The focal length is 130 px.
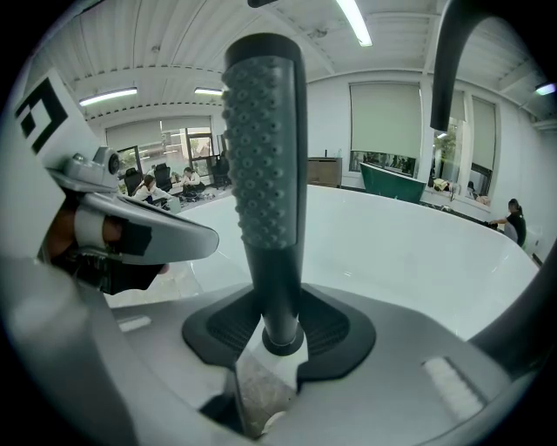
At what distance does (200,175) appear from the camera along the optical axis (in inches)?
164.04

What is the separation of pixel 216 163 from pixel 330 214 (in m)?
4.024

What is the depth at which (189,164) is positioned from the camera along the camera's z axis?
3.748 metres

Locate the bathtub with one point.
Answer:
(417, 235)

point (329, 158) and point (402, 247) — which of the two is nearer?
point (402, 247)

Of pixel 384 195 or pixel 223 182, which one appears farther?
pixel 223 182

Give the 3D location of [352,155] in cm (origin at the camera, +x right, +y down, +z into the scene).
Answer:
(160.5, -146.1, 259.8)

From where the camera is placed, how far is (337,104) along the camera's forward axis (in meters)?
2.235

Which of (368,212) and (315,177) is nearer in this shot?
(368,212)

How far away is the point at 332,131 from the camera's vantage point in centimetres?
257.8

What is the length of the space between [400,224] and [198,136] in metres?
5.403

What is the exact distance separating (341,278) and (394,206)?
0.448 meters

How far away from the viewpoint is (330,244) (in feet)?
2.249

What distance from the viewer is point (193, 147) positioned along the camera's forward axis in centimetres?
364.5

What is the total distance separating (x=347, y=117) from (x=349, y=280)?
3.200 metres

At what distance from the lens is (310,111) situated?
2638 mm

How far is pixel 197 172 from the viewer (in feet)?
13.300

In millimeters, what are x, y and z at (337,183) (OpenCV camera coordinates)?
(1132, -751, 2528)
